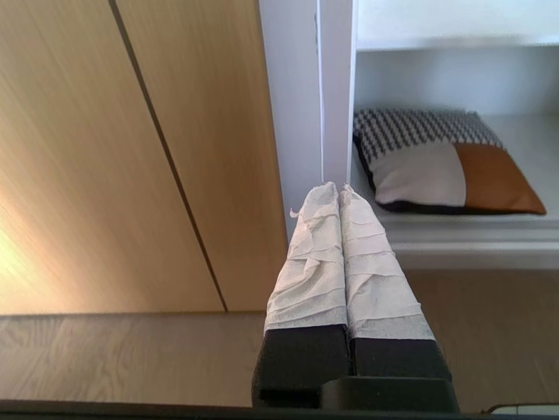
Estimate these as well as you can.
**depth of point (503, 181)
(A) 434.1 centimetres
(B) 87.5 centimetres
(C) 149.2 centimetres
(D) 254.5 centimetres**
(B)

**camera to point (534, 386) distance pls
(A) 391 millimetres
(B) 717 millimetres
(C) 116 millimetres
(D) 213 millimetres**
(B)

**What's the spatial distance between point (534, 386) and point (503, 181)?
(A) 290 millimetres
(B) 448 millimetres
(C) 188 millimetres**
(B)

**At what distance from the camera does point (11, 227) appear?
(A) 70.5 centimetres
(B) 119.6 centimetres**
(A)

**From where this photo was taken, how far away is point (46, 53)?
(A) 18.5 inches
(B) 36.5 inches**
(A)

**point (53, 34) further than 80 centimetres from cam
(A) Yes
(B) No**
(B)

